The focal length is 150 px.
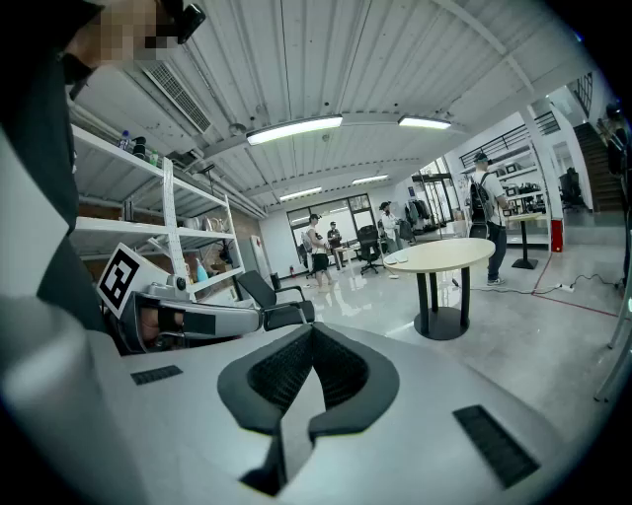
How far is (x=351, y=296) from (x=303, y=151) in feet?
9.596

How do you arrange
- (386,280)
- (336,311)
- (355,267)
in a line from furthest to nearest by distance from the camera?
(355,267) → (386,280) → (336,311)

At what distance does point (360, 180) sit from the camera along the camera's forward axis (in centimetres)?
411.3

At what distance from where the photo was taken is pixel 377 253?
3350 millimetres

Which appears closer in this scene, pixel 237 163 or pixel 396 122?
pixel 396 122

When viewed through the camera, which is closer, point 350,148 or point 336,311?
point 336,311

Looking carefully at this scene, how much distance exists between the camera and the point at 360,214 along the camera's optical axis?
5.221m

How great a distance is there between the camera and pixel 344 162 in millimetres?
3488

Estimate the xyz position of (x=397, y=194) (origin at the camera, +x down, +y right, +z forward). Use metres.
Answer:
(-2.185, 3.384, 5.330)

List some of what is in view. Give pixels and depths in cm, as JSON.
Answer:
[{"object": "table", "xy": [440, 257], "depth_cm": 91.8}]

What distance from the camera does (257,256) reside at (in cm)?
260.0

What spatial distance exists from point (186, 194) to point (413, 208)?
6916mm

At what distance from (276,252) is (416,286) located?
13.997ft

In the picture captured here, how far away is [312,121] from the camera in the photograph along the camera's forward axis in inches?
57.53

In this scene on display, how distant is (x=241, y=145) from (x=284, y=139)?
77.0 cm

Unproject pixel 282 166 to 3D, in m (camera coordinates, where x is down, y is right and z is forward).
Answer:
(-1.820, -0.661, 2.989)

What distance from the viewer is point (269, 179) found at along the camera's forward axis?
11.142 ft

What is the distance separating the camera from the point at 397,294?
207.1cm
